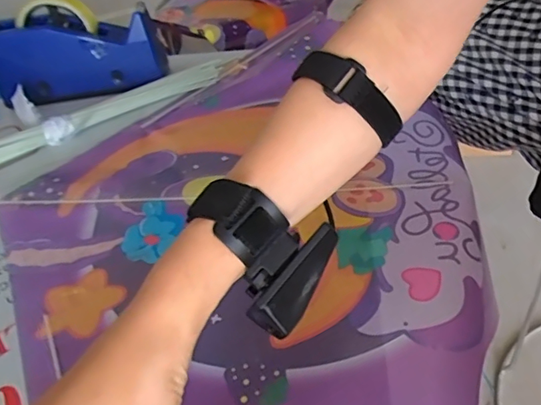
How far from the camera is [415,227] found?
41.4 cm

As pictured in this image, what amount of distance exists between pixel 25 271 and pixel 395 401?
315 mm

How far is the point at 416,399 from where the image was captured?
307mm

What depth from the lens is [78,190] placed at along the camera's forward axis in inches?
19.92

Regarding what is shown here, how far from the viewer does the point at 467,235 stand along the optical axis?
15.69 inches

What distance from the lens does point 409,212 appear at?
42.8 centimetres

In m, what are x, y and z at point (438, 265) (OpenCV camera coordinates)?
(0.130, 0.048, 0.378)

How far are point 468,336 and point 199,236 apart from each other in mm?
197

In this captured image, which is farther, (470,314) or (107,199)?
(107,199)

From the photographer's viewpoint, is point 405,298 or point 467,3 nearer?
point 467,3

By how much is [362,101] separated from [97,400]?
0.21m

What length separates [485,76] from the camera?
48.1 cm

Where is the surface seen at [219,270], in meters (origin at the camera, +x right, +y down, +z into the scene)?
(-0.027, 0.035, 0.274)

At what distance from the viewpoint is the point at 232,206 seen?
0.887 ft

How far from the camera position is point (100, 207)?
48.6 centimetres

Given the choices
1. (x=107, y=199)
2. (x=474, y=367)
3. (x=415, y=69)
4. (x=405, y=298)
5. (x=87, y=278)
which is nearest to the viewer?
(x=415, y=69)

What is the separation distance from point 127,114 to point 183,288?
0.42 m

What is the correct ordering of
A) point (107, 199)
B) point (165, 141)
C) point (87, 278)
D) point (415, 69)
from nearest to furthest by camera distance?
point (415, 69) < point (87, 278) < point (107, 199) < point (165, 141)

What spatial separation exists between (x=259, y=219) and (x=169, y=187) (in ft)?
0.78

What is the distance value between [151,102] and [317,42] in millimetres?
244

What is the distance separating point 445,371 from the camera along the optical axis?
0.32 meters

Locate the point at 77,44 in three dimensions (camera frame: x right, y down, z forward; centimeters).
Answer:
(-24.1, -20.0, 63.6)

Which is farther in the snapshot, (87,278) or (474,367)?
(87,278)
